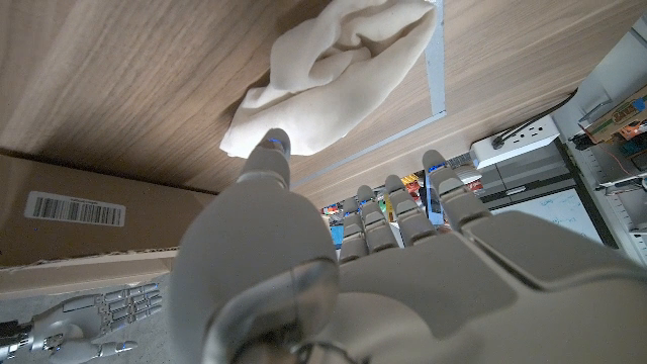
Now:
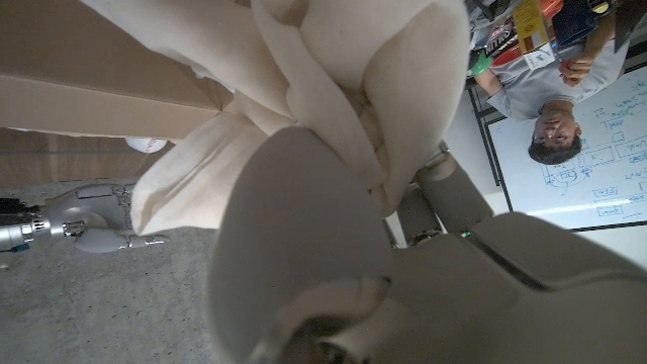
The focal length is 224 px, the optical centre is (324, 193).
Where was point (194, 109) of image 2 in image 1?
[153, 273]
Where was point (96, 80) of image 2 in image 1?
[95, 274]
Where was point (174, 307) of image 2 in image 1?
out of view
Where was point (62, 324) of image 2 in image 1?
out of view
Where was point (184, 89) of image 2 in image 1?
[149, 262]
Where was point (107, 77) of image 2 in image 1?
[102, 269]
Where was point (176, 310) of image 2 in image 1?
out of view
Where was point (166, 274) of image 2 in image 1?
out of view
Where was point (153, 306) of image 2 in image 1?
out of view
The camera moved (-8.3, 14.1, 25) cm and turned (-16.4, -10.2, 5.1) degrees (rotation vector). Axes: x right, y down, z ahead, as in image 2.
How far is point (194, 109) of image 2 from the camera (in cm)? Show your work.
In image 1: (153, 273)
Lens distortion: small, but non-square pixels can throw off triangulation
Estimated depth ≈ 30.8 cm
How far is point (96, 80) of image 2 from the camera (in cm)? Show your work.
In image 1: (95, 274)
Lens distortion: small, but non-square pixels can throw off triangulation
Estimated depth ≈ 22.6 cm
